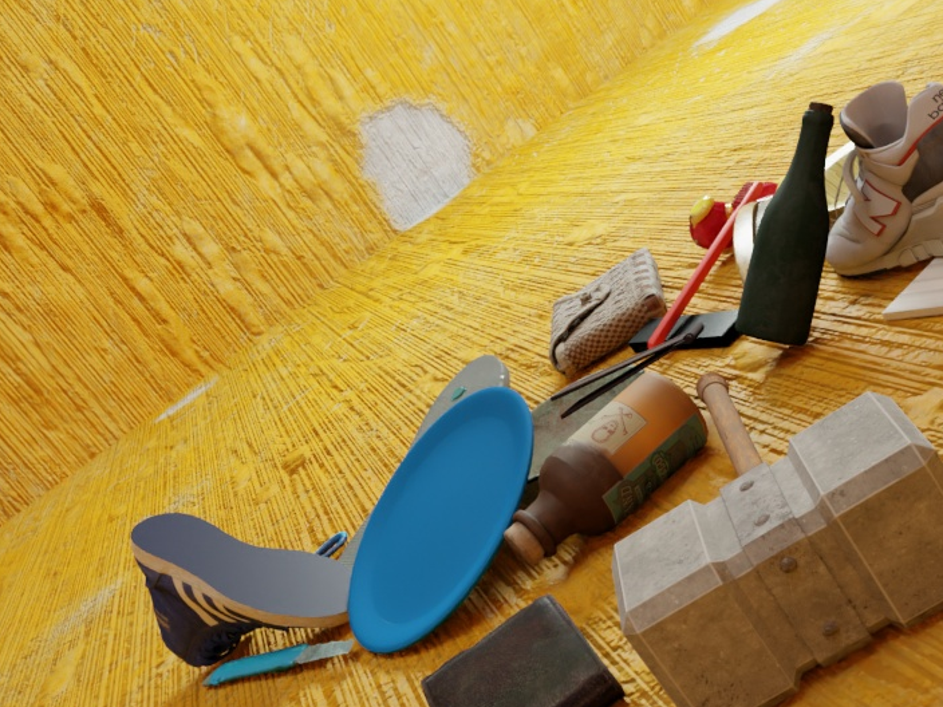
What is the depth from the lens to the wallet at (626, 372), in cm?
91.9
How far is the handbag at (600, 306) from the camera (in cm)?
123.7
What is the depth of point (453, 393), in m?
1.08
